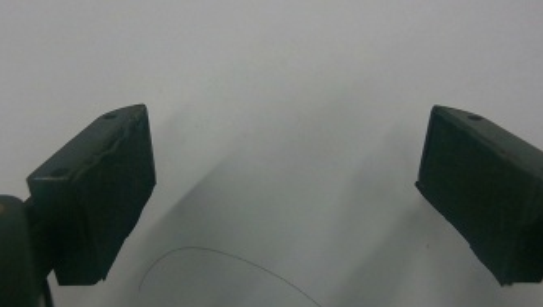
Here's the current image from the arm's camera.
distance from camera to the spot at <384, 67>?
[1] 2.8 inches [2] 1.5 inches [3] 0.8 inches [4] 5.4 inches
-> 4
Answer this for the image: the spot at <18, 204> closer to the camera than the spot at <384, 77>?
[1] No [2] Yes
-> 2
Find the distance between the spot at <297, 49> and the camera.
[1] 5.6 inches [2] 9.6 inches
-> 1
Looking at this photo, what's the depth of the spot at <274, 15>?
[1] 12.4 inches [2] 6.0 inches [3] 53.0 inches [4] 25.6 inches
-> 2
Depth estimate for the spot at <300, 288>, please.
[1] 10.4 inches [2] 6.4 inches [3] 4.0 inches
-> 3
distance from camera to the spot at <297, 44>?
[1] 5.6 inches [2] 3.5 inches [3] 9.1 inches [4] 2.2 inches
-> 1
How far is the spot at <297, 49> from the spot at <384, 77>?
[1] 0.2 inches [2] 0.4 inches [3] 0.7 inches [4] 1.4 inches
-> 4
